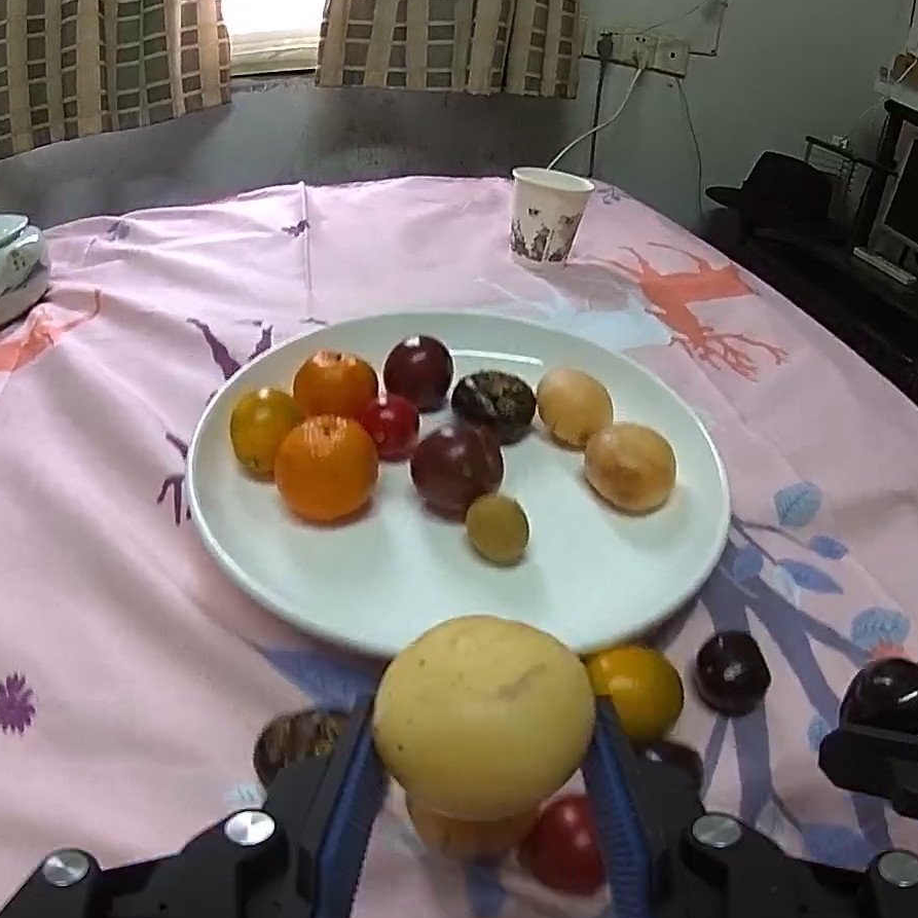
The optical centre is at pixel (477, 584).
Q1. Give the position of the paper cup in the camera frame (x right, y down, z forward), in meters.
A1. 0.059, -0.291, 0.468

